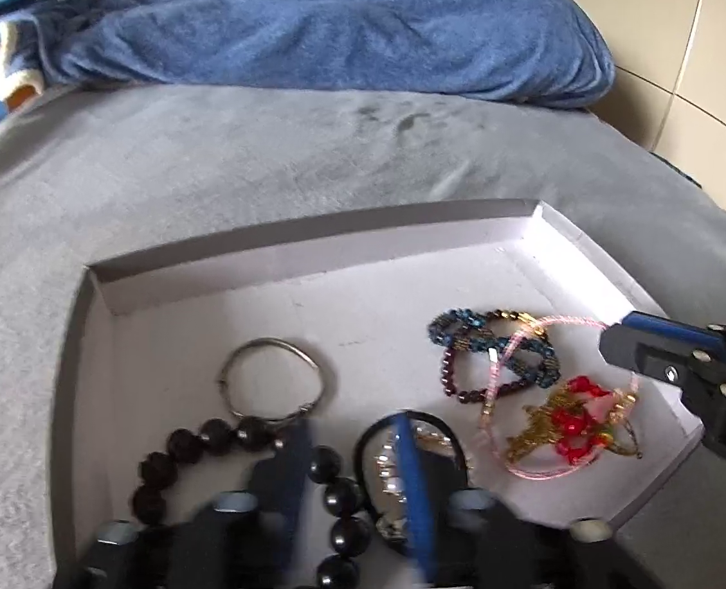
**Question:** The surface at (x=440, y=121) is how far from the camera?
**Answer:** 520 mm

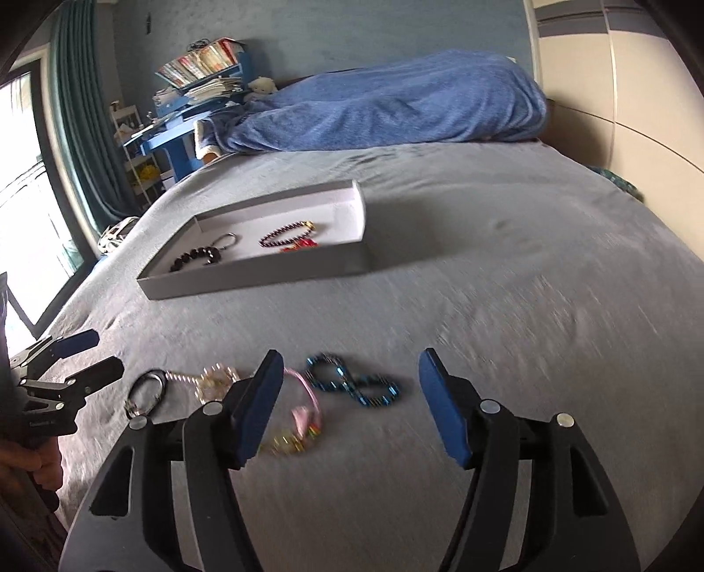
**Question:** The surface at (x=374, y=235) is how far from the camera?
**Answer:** 325 mm

